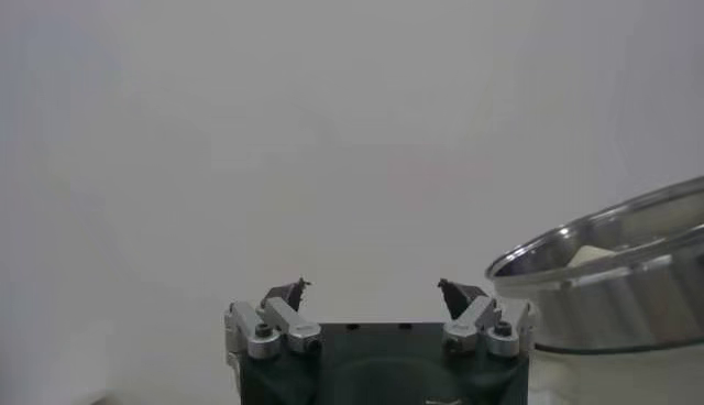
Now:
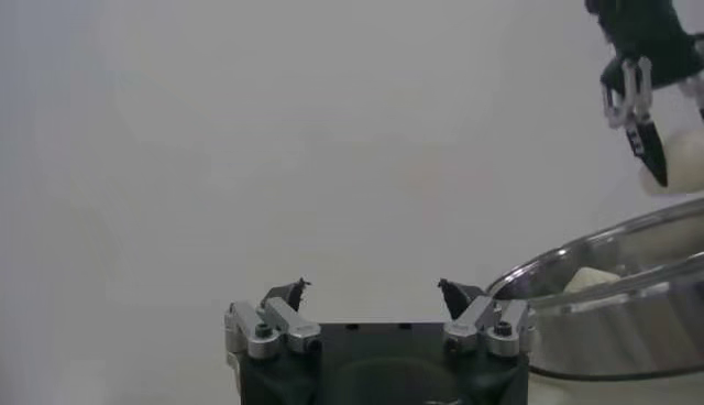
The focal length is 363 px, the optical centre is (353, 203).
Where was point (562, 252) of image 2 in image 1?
[564, 231]
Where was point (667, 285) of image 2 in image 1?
[669, 258]
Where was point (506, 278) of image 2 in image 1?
[507, 257]
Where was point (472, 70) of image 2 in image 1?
[474, 50]
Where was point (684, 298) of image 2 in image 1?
[686, 271]
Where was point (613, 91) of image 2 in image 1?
moved
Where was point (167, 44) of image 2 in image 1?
[165, 26]
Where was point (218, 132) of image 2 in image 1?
[218, 115]
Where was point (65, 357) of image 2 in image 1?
[73, 339]
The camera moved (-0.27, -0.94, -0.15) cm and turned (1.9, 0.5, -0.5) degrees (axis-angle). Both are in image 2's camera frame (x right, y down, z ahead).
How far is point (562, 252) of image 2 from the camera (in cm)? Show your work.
Same point in image 1: (564, 231)
Lens distortion: small
Corrected for the turn = (564, 231) rotated by (-1.9, -0.5, 0.5) degrees = (560, 245)
Disparity in y = 245 - 252 = -7 px, too small to triangulate
Estimated depth: about 49.8 cm
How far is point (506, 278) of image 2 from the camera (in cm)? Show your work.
Same point in image 1: (507, 257)
Lens distortion: small
Corrected for the turn = (507, 257) rotated by (-1.9, -0.5, 0.5) degrees = (504, 270)
Disparity in y = 270 - 278 = -8 px, too small to triangulate
Estimated depth: about 47.1 cm
